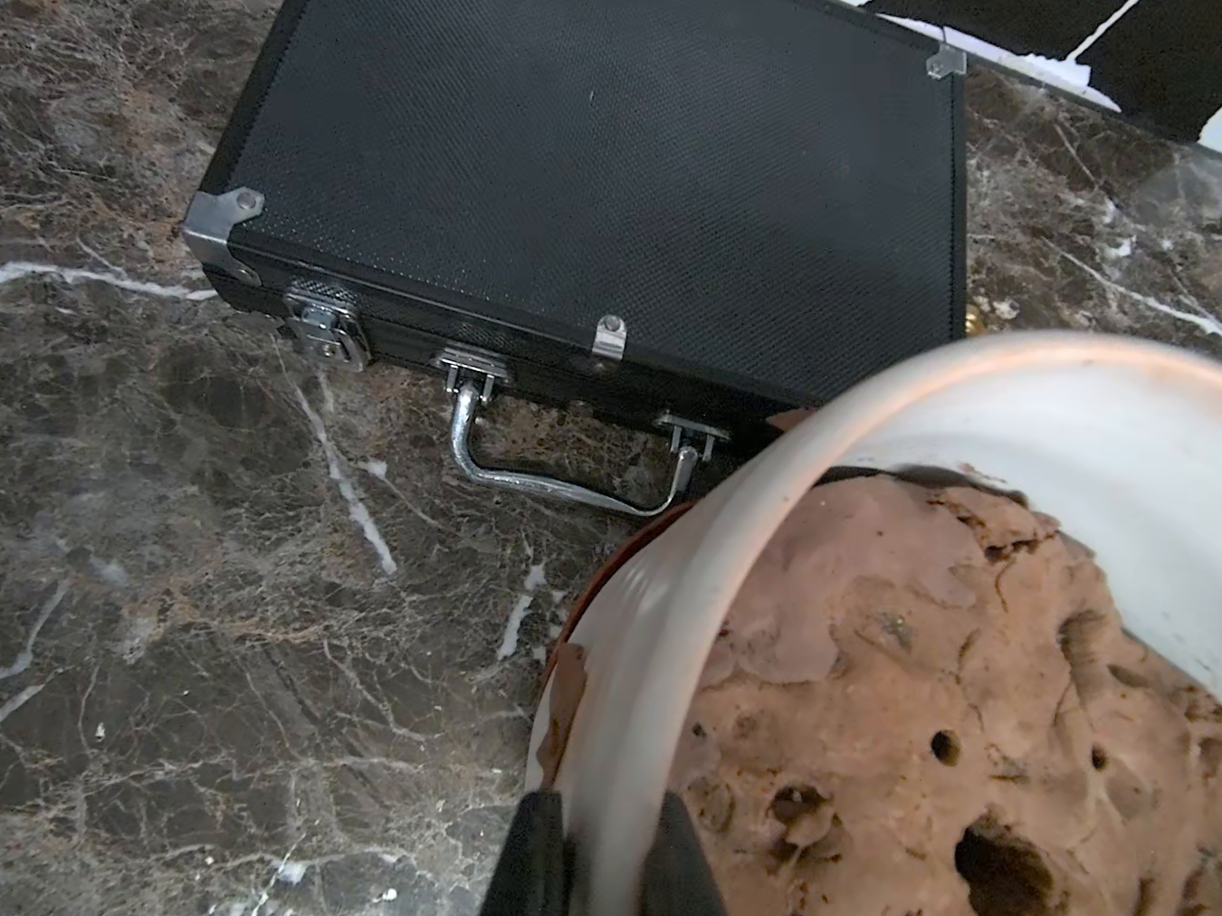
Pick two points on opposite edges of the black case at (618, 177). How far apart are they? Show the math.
Real span ≈ 29.2 cm
Opposite edges: (244, 91), (963, 258)
Span in the image = √((963 − 244)² + (258 − 91)²) = 738 px
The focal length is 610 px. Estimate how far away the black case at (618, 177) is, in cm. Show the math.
Depth = focal length × real span ÷ span in the image = 610 × 29.2 ÷ 738 = 24.1 cm
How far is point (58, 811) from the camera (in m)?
0.202
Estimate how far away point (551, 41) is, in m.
0.251
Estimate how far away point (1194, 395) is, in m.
0.112
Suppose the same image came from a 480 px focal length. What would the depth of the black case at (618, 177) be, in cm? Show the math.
Depth = focal length × real span ÷ span in the image = 480 × 29.2 ÷ 738 = 19.0 cm
